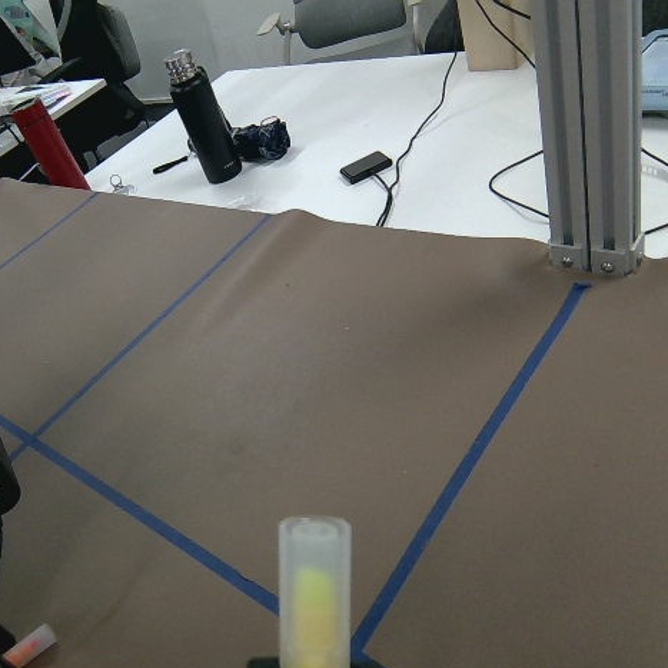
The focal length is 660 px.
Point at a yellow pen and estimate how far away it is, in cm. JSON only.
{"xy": [313, 602], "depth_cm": 14.4}
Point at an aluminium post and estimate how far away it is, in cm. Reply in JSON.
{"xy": [587, 129], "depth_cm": 47.6}
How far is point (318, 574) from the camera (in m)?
0.146
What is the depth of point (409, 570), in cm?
42.3
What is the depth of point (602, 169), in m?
0.491
